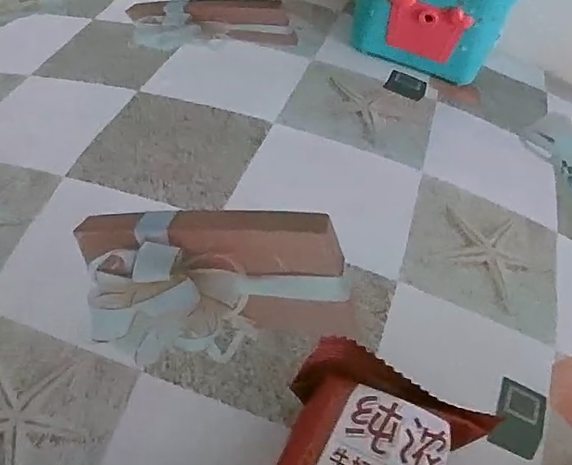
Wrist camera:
Q: I'm trying to figure out if pixel x=414, y=193 or pixel x=345, y=14 is closer to the camera. Which?
A: Pixel x=414, y=193 is the nearer one.
Q: What's the distance from my viewpoint to pixel x=503, y=118?
A: Roughly 0.247 m from the viewpoint.
Q: I'd like the distance from the camera to pixel x=21, y=317.
A: Looks like 0.147 m.
Q: Is pixel x=462, y=319 less than 0.3 m out from the lens?
A: yes
Q: Could you check if pixel x=59, y=23 is closer to the camera than 0.5 m?
A: yes
Q: quick q: pixel x=523, y=162 under 0.1 m from the cam?
A: no
